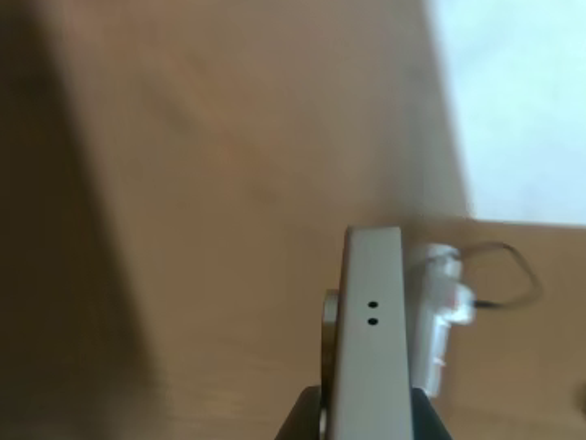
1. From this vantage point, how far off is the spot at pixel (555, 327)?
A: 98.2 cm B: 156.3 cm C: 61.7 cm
A
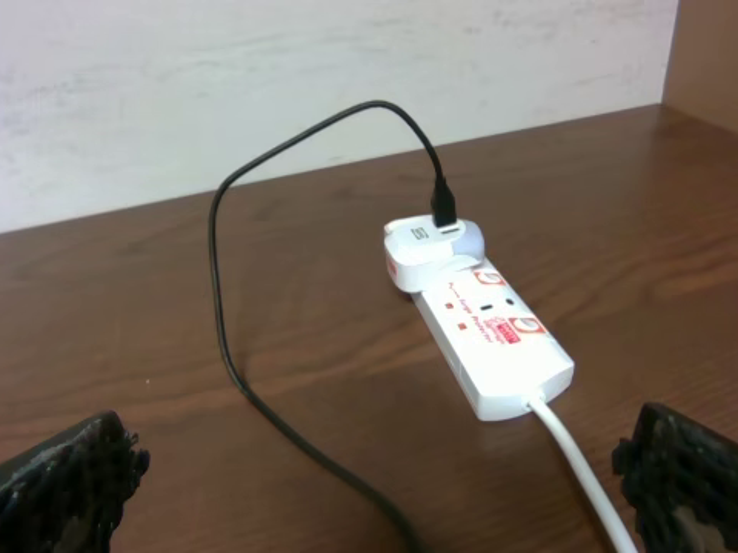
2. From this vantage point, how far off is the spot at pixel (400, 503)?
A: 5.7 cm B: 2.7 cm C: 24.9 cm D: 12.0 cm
C
